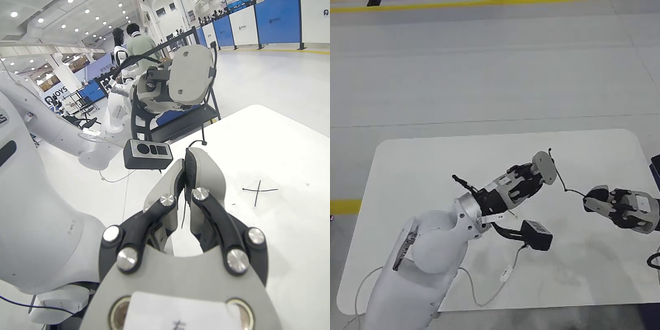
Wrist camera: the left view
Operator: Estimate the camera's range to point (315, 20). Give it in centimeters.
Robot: Looks like 179.3 centimeters.
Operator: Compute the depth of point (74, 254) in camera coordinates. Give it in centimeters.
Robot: About 39.8 centimeters.
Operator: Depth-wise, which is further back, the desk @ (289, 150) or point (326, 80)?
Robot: Point (326, 80), it's more distant.
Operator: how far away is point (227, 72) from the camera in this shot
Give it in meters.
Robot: Looks like 3.137 meters.
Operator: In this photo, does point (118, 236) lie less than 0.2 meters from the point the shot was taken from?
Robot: yes
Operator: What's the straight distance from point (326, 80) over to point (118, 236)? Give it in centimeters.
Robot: It comes to 272.9 centimeters.
